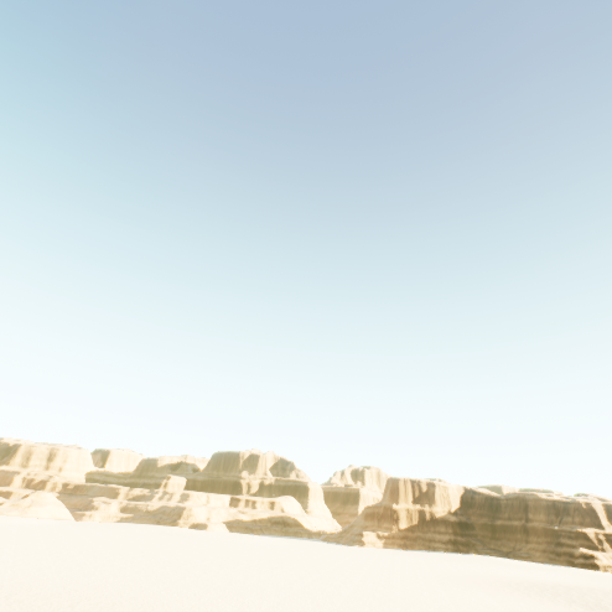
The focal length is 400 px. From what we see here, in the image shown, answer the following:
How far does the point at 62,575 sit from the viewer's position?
85.0ft

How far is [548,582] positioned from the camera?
43894mm

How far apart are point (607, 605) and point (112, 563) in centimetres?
4314

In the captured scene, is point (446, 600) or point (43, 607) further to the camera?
point (446, 600)

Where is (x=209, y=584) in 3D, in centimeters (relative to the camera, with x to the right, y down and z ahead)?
(-672, 2008, 2680)

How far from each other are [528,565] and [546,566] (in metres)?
3.44

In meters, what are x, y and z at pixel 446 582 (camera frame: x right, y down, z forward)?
(14.32, 28.47, 36.88)

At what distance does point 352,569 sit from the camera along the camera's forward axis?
41742mm

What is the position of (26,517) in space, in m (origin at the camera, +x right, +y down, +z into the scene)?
(-52.65, 41.16, 74.85)

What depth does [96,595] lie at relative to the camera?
21.1m

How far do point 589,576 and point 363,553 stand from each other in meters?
35.2

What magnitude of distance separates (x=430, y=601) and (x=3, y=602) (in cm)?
2600

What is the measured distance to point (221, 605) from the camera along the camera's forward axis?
21.0 meters

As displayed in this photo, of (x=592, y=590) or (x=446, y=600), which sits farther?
(x=592, y=590)

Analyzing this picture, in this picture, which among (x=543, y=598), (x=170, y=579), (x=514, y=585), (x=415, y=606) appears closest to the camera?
(x=415, y=606)

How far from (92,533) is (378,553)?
155 feet

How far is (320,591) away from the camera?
89.2 ft

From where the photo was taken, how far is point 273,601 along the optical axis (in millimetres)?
22840

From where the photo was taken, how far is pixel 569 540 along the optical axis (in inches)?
2776

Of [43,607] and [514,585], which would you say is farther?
[514,585]

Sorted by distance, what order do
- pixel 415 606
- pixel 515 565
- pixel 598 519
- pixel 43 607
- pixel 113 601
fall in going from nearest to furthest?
pixel 43 607 < pixel 113 601 < pixel 415 606 < pixel 515 565 < pixel 598 519

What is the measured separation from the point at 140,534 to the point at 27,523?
18972 mm

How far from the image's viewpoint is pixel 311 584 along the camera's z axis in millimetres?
30032
